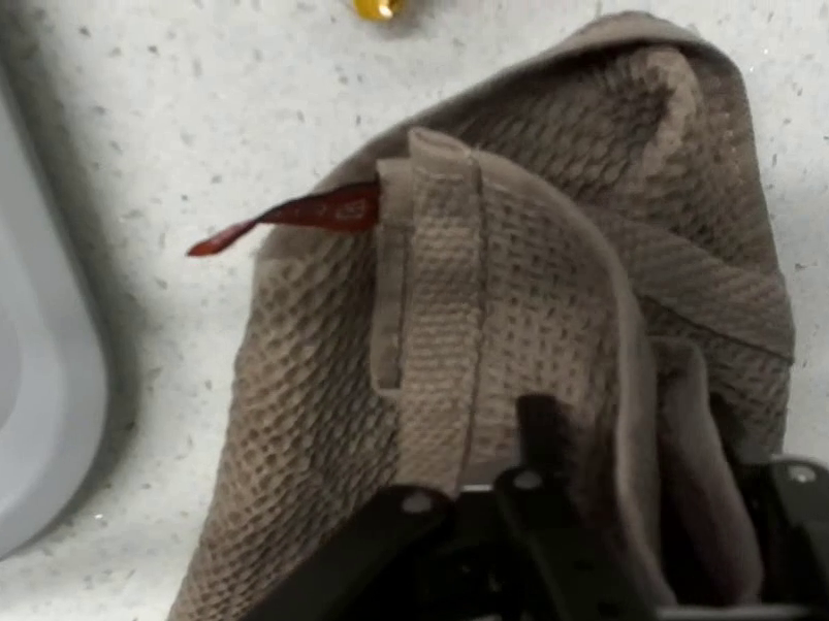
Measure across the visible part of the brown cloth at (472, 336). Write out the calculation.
Physical size ≈ 12.5 cm
Endpoints: (235, 369), (786, 294)
Size in the image = √((786 − 235)² + (369 − 294)²) = 556 px
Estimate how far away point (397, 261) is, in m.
0.15
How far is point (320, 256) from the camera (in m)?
0.15
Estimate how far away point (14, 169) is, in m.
0.15
